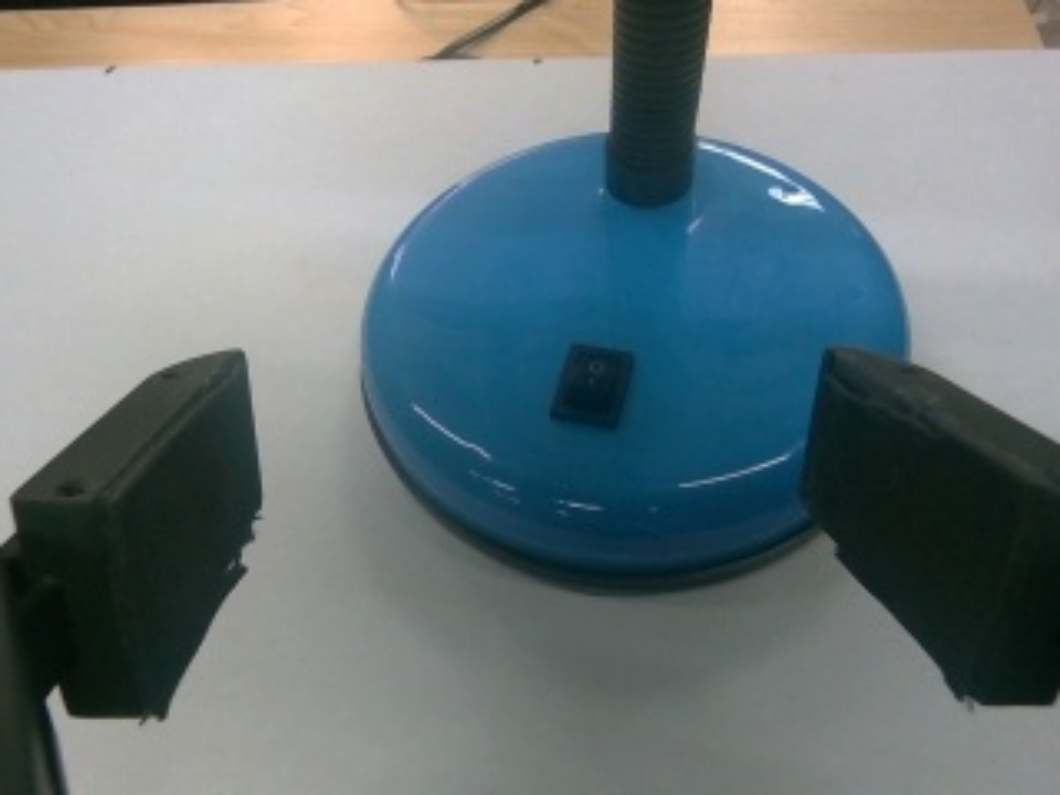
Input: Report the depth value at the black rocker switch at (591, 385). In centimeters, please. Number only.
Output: 16.4
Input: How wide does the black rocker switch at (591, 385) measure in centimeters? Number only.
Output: 1.5
